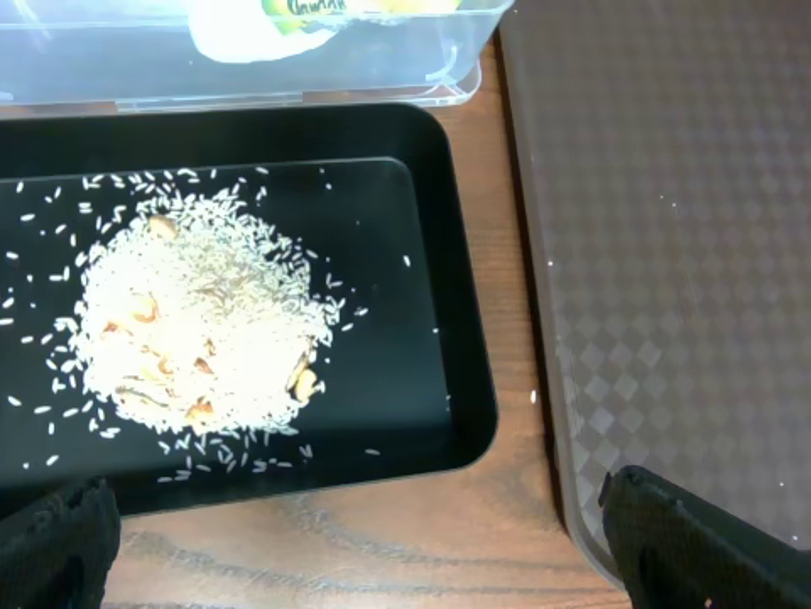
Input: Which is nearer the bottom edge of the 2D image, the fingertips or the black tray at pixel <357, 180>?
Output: The fingertips are closer to the bottom edge than the black tray at pixel <357, 180>.
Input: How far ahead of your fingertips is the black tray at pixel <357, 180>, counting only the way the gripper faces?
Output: I'd say 24.6 cm.
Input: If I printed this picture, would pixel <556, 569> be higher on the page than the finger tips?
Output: No.
